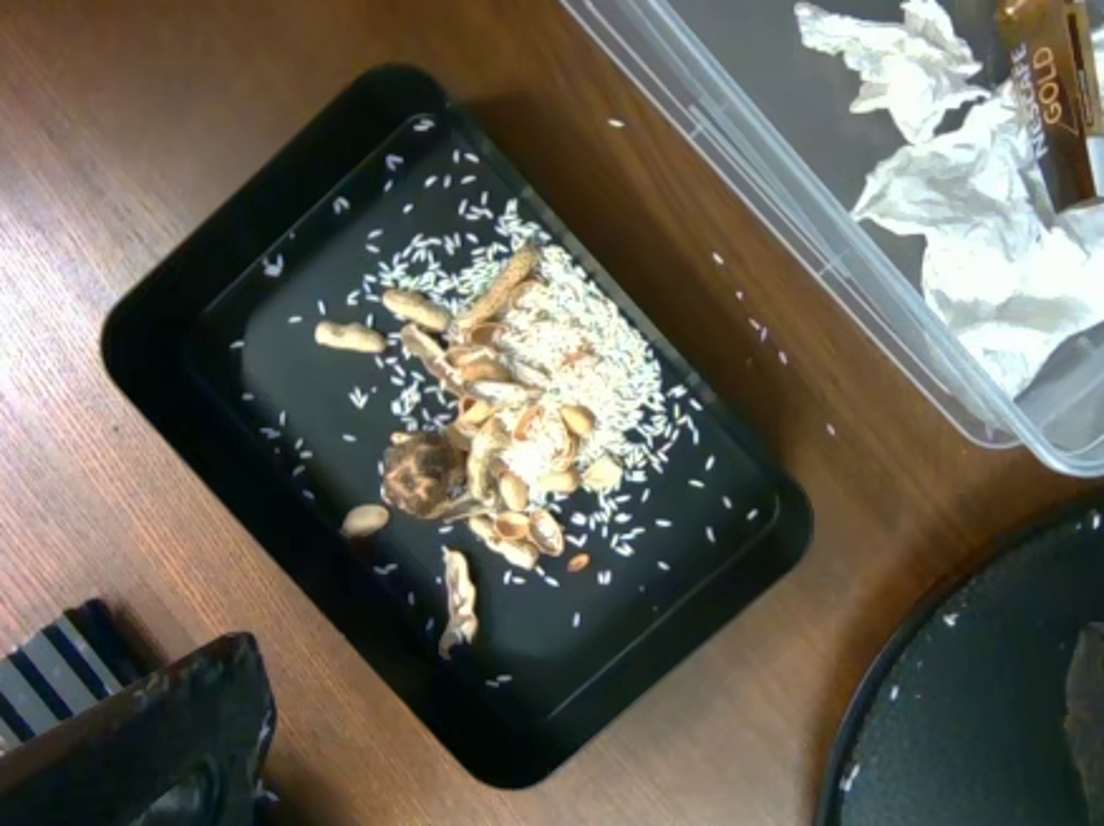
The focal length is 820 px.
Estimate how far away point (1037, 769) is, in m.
0.38
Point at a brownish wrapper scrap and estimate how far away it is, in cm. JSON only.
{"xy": [1044, 28], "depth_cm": 33.2}
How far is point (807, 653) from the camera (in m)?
0.38
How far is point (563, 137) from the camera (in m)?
0.38
